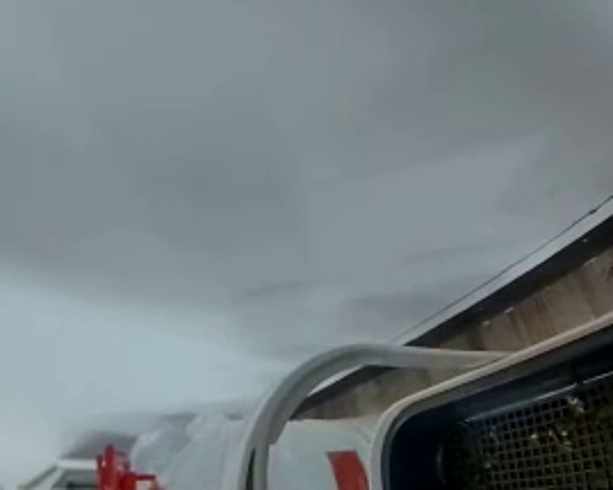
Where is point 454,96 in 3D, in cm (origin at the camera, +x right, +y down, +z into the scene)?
(9.8, -10.0, 23.0)

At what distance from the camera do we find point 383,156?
0.851 feet

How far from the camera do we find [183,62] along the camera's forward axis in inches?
6.95

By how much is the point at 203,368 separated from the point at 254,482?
429mm

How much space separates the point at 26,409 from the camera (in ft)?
1.493

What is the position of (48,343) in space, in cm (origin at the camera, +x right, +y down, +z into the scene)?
(-31.0, 10.5, 33.4)

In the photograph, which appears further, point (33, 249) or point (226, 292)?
point (226, 292)

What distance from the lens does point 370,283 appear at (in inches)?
15.54

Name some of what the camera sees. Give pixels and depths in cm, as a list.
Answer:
- handle [251,456]: 9.2 cm

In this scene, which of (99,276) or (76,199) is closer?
(76,199)

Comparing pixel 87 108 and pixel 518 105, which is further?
pixel 518 105

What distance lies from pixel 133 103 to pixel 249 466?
0.640ft

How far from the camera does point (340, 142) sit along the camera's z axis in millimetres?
243

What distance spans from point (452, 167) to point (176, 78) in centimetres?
20.8

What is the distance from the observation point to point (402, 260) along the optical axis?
1.214ft

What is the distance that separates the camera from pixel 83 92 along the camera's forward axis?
16.8 cm

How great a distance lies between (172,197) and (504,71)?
0.239m

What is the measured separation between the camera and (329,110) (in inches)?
8.76
